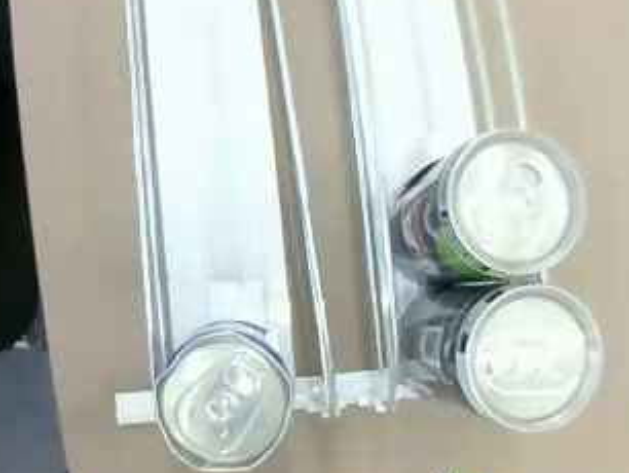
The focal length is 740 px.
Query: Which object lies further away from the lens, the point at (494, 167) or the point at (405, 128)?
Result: That's the point at (405, 128).
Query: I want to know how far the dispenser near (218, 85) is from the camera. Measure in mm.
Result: 414 mm.
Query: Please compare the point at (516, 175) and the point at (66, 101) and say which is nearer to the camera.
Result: The point at (516, 175) is closer to the camera.
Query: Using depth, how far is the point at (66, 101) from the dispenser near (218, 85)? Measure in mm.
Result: They're about 89 mm apart.
